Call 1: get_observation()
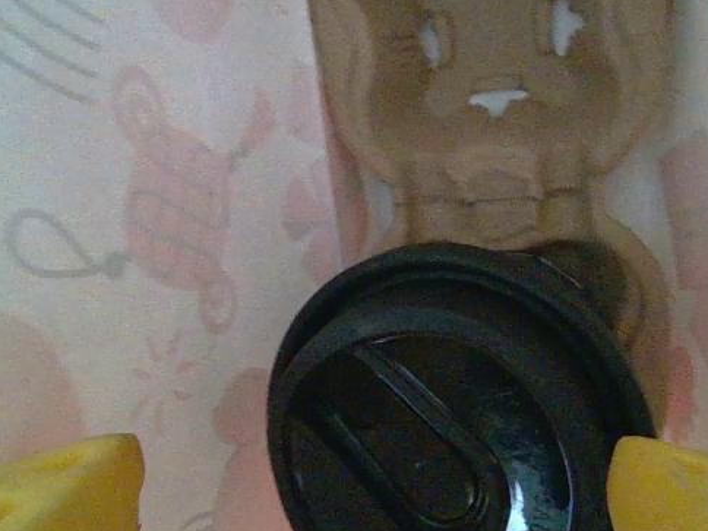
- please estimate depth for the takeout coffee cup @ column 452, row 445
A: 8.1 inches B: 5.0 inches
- B
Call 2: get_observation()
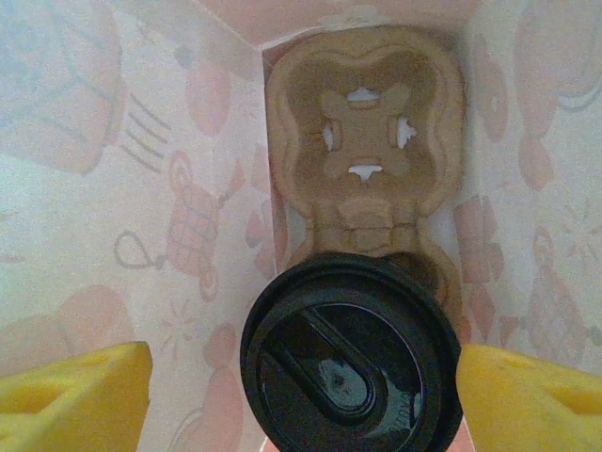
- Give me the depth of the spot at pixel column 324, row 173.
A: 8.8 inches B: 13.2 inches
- A
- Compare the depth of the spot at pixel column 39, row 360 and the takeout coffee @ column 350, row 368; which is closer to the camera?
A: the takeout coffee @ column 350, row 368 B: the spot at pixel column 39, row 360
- B
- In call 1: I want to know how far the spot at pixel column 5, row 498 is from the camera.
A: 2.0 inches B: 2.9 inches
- B
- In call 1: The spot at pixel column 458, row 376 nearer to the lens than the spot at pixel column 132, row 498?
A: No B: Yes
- A
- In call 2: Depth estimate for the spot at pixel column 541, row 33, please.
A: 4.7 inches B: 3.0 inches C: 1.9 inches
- A
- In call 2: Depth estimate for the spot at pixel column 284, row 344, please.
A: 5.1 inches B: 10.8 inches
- A
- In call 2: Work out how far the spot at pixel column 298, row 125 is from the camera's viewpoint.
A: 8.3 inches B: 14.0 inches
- A
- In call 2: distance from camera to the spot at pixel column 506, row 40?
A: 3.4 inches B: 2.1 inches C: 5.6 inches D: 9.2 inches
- C
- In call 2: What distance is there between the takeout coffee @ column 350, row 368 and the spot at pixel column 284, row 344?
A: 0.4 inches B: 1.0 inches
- B
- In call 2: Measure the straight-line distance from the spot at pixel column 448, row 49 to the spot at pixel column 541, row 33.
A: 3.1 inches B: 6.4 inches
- A
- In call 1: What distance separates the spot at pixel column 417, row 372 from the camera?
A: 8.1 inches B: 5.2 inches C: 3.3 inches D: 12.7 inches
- B
